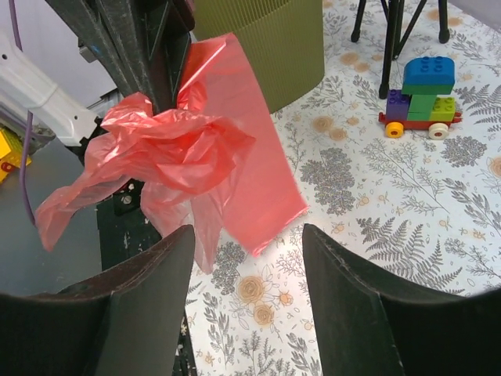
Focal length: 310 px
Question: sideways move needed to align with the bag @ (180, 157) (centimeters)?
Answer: It comes to 2.7cm to the left.

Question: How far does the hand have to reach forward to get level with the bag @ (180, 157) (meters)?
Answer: Estimated 0.008m.

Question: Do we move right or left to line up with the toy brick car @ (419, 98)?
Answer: The toy brick car @ (419, 98)? right.

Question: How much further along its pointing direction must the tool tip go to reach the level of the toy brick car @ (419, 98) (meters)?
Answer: Still 0.313m.

